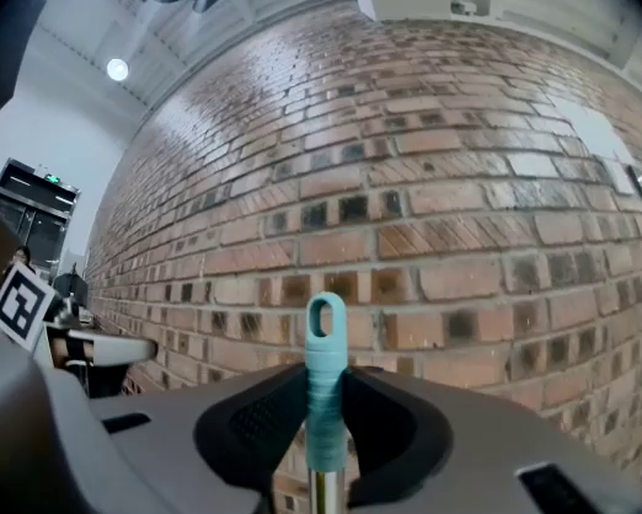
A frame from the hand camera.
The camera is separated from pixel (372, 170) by 0.29 m.
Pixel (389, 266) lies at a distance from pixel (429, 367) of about 0.14 m.
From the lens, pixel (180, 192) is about 0.54 m away.
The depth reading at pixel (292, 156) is 0.37 m.
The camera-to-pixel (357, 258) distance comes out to 0.26 m.
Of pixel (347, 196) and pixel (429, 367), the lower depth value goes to pixel (429, 367).
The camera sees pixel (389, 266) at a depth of 0.24 m.
